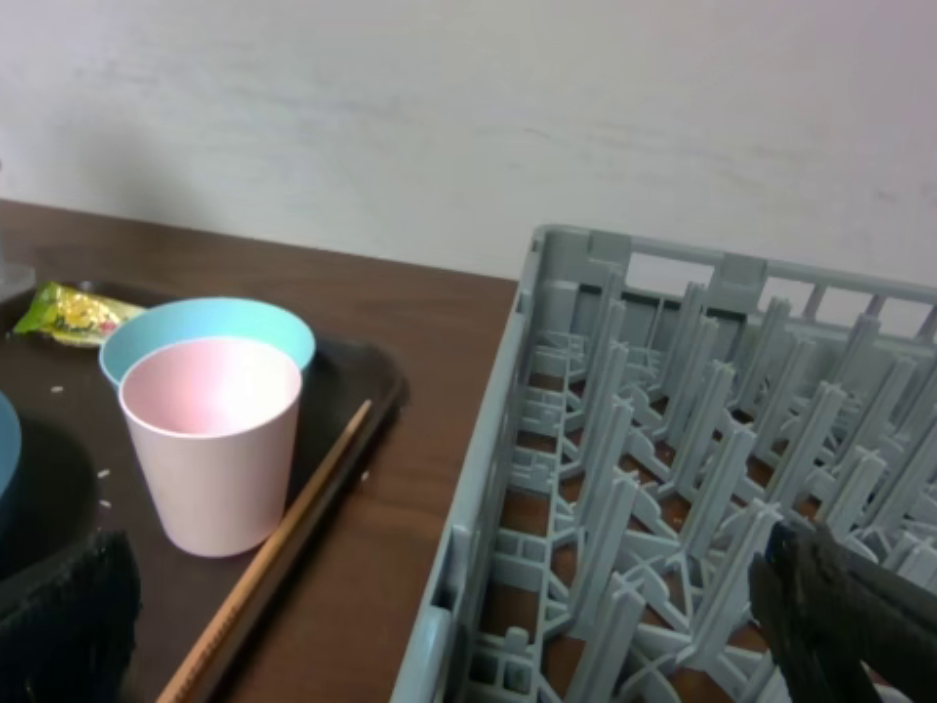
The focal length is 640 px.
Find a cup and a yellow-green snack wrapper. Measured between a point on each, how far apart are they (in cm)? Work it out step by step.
Cup: pixel (209, 389), depth ~ 30.3 cm
Yellow-green snack wrapper: pixel (75, 315), depth ~ 44.8 cm
Offset across the image ~ 15.4 cm
Depth offset = 44.8 - 30.3 = 14.5 cm
Total distance = sqrt(offset across the image**2 + depth offset**2) = sqrt(15.4**2 + 14.5**2) = 21.2 cm
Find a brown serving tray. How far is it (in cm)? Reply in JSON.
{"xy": [71, 500], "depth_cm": 31.5}
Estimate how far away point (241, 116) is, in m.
0.59
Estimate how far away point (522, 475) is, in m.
0.35
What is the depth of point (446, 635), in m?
0.17
